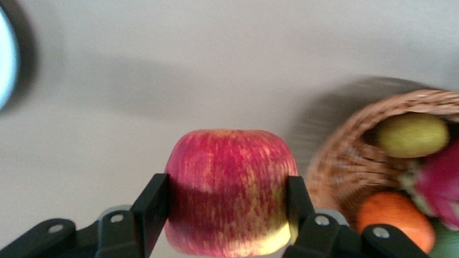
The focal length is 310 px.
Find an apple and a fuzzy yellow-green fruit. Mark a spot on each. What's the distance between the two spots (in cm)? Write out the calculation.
Apple: at (227, 210), depth: about 13.2 cm
Fuzzy yellow-green fruit: at (410, 134), depth: about 31.0 cm
Difference in the image plane: about 17.3 cm
Depth difference = 31.0 - 13.2 = 17.8 cm
Total distance = sqrt(difference in the image plane^2 + depth difference^2) = sqrt(17.3^2 + 17.8^2) = 24.8 cm
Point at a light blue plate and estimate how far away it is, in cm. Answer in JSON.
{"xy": [3, 48], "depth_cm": 37.2}
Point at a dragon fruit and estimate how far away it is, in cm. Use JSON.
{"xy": [453, 186], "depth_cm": 29.5}
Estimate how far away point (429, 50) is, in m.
0.351
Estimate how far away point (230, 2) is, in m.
0.351
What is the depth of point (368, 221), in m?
0.345
